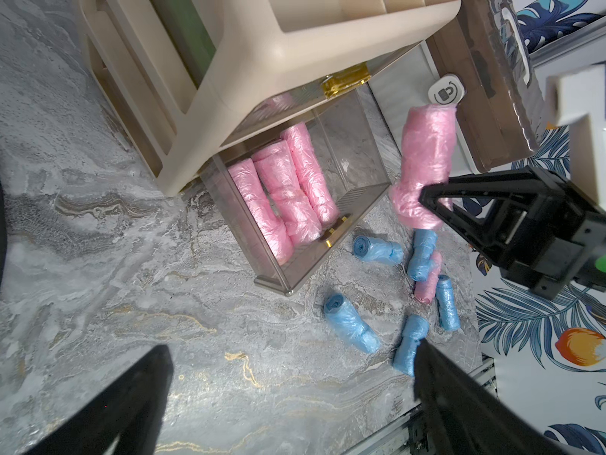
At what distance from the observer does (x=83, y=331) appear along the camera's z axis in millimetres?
239

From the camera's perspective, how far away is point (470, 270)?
0.726m

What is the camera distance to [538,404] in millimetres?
682

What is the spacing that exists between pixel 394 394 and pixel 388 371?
0.042 meters

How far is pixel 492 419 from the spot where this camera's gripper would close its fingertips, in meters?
0.059

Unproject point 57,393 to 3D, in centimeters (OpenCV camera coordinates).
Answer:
(-22.0, 13.9, 22.7)

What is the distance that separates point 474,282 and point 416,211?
0.686 meters

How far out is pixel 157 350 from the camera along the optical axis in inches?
3.61

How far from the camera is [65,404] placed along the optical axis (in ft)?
0.753

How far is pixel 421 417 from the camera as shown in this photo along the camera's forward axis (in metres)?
0.518

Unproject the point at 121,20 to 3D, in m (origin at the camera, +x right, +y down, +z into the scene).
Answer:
(-0.105, -0.112, 0.137)

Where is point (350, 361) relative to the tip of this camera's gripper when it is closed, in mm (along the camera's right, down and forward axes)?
(81, 162, 338)

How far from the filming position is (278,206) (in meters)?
0.266

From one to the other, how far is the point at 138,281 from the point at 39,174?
12.9 centimetres

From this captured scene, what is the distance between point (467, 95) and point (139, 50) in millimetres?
496

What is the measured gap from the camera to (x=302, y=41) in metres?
0.093

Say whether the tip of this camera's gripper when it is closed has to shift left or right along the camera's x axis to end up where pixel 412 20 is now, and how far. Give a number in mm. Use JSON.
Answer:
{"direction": "right", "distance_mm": 68}

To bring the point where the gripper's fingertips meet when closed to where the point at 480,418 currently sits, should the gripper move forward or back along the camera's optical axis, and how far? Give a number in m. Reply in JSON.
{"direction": "back", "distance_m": 0.026}

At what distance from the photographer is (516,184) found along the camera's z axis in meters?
0.205

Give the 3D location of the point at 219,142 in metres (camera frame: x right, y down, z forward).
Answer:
(-0.052, -0.049, 0.153)

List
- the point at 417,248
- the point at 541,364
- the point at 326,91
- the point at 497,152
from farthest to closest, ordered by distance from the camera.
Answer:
the point at 541,364 > the point at 417,248 > the point at 497,152 > the point at 326,91

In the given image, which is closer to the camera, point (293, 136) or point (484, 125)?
point (293, 136)

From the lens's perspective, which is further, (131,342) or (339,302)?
(339,302)

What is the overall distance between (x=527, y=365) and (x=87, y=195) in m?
0.991

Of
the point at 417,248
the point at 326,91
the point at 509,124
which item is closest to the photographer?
the point at 326,91

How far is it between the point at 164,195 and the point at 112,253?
76 mm
